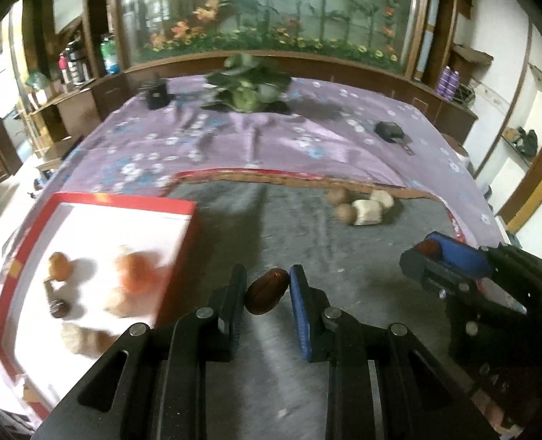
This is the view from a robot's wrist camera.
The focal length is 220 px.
<question>Calculate the distance from the orange fruit at column 137, row 272 to the surface at column 360, row 180. [centimetres]</question>
<answer>27.1 cm.</answer>
<question>Depth-wise, which is further back, the orange fruit at column 137, row 272 or the purple flowered cloth at column 269, row 143?</question>
<answer>The purple flowered cloth.</answer>
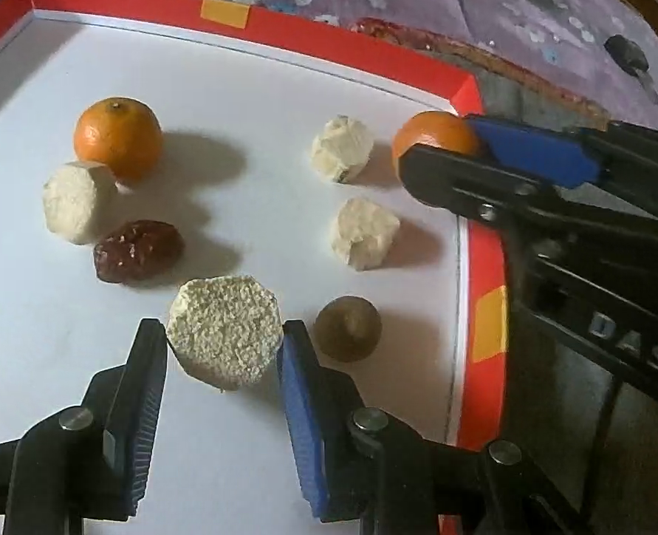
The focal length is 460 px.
<question>Calculate the distance from the surface at column 340, row 266 to the sesame cake at column 224, row 340. [centimetres]</question>
<answer>6.9 cm.</answer>
<question>Depth-wise, which is further back, the surface at column 463, row 106 or the sesame cake at column 224, row 340?</question>
<answer>The surface at column 463, row 106.</answer>
